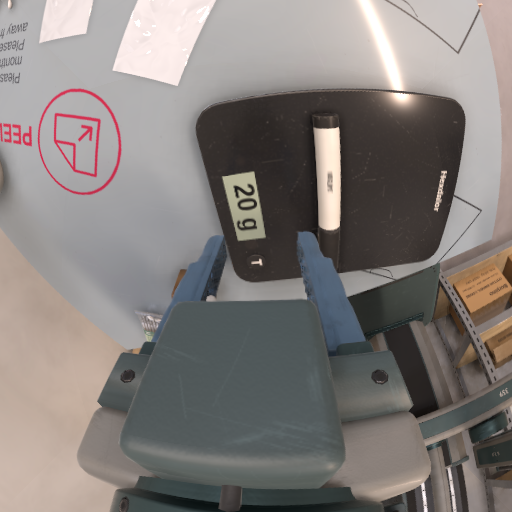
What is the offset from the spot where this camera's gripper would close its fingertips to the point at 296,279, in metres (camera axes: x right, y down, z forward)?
(0.041, 0.034, 0.100)

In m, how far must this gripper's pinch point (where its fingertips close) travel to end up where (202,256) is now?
0.046

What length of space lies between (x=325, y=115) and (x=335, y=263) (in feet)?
0.401

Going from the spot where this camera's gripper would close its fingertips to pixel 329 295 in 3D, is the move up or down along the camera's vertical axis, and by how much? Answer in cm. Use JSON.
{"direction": "down", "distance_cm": 2.4}

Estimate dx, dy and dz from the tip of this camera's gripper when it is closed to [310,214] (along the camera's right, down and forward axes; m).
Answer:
(0.041, -0.026, 0.027)

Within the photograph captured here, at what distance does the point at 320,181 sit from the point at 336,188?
0.041 ft

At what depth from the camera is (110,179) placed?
0.633ft

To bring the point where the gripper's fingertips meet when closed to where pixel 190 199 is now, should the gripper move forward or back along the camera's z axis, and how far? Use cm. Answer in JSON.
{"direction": "forward", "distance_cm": 4.0}

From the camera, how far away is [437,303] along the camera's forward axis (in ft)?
3.574

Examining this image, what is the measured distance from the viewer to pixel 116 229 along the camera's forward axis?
0.750 ft

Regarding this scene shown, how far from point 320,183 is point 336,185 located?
0.45 inches

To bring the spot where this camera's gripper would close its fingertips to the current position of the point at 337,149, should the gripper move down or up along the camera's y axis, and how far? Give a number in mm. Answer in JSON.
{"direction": "up", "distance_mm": 62}

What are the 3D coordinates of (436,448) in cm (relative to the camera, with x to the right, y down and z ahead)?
(55.7, 59.4, 44.7)

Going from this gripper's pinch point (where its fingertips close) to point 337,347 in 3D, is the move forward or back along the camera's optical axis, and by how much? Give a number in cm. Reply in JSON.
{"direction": "back", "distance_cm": 9.4}

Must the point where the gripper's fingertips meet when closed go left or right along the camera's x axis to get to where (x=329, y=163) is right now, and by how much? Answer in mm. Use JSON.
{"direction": "right", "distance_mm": 45}

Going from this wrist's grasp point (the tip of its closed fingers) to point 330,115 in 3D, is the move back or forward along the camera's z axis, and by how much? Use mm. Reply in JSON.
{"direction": "back", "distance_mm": 35}

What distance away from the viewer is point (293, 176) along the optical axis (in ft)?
0.575

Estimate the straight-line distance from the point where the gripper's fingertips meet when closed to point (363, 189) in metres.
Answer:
0.094

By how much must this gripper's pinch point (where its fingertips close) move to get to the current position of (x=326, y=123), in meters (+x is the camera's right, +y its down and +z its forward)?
(0.040, -0.075, -0.034)

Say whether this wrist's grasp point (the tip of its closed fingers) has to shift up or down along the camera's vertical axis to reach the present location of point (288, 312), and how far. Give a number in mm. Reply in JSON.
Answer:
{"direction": "down", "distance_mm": 19}
